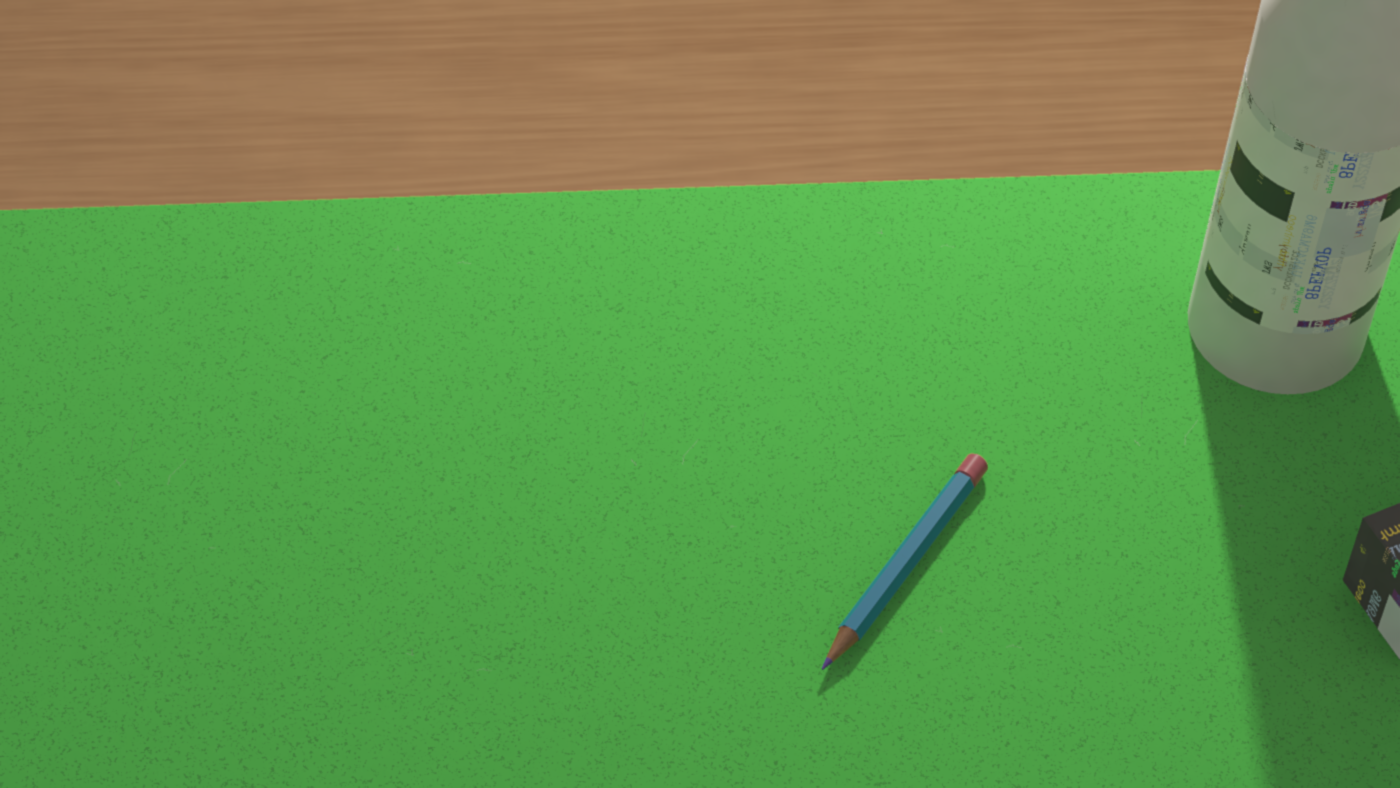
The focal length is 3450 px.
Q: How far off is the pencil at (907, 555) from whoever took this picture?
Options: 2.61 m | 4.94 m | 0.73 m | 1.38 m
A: 1.38 m
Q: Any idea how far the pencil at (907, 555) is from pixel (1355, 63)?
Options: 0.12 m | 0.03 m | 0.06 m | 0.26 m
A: 0.26 m
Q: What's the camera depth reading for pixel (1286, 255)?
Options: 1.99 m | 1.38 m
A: 1.38 m
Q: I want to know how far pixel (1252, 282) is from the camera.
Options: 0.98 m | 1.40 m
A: 1.40 m
